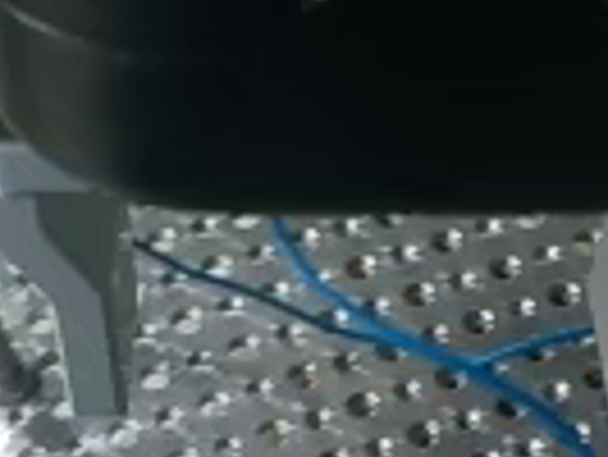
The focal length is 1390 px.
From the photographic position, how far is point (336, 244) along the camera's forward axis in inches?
17.07

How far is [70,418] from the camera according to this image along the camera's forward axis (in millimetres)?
409

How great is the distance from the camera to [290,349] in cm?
41.9

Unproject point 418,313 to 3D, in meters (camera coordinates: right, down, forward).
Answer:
(0.035, 0.026, 0.424)

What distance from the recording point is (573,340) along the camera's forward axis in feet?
1.374

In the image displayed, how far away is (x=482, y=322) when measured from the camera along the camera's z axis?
425 millimetres

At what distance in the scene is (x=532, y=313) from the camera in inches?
16.76

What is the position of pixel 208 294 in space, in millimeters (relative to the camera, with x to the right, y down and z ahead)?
(-29, 20, 425)

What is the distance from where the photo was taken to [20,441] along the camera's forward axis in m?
0.405

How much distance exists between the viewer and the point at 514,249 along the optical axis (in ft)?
1.422

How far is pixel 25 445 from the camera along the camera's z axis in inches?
15.91

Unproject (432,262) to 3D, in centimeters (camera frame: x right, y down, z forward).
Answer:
(4.0, 1.1, 43.1)
